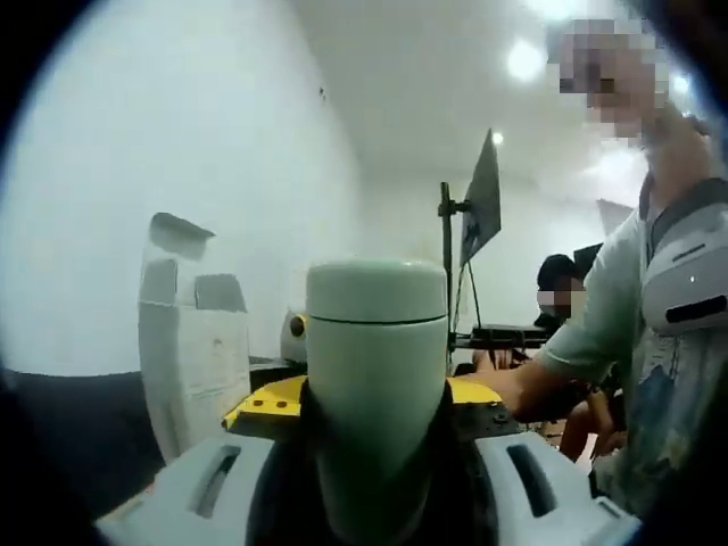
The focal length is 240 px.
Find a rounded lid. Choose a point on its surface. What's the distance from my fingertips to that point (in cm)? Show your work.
Where the fingertips would meet: at (363, 366), depth ~ 12.4 cm
Rounded lid: at (353, 290), depth ~ 7.3 cm
Forward = object depth - fingertip depth = 7.3 - 12.4 = -5.1 cm
Right of the fingertips ~ -0.2 cm
Down from the fingertips ~ -4.5 cm
Straight-line distance = sqrt(forward**2 + right**2 + down**2) = sqrt((-5.1)**2 + (-0.2)**2 + (-4.5)**2) = 6.8 cm
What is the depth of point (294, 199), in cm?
108.5
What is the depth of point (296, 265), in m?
1.14
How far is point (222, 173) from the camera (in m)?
0.60
